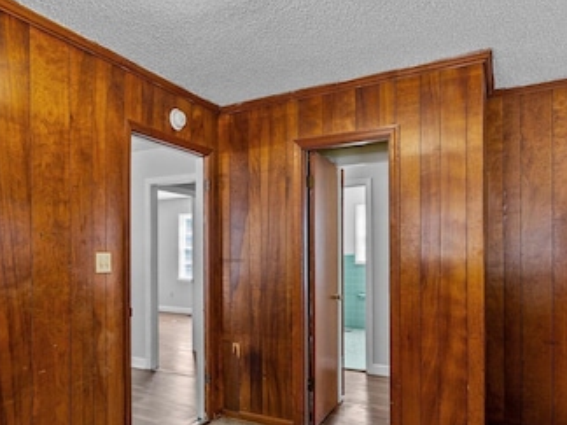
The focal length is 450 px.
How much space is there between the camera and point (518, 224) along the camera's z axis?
346 centimetres

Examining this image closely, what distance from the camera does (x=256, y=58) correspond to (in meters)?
2.83

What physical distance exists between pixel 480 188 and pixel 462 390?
1.21 m

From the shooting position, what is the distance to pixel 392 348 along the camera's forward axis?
2.96 metres

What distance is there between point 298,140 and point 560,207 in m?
1.86

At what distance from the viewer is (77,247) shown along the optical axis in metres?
2.34

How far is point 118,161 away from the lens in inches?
105

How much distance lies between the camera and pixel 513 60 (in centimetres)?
302

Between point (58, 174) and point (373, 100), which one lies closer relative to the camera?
point (58, 174)

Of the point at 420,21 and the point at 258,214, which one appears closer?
the point at 420,21

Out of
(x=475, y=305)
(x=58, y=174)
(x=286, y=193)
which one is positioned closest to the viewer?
(x=58, y=174)

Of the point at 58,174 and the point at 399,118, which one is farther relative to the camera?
the point at 399,118

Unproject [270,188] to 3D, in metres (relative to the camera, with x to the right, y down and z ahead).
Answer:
(-0.12, -0.17, 3.41)

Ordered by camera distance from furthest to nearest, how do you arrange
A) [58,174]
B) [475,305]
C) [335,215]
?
[335,215]
[475,305]
[58,174]

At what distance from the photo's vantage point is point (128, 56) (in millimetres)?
2706

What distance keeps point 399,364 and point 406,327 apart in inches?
9.6

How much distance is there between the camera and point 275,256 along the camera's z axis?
335 centimetres

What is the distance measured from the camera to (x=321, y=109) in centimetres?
331

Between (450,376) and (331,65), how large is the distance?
2040mm

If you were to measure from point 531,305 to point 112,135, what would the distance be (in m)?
3.06

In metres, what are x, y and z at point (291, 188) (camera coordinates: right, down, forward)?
(0.04, -0.16, 3.35)

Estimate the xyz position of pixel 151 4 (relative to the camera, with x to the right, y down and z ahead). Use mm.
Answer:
(-636, -970, 2168)

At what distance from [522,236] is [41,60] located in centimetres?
329
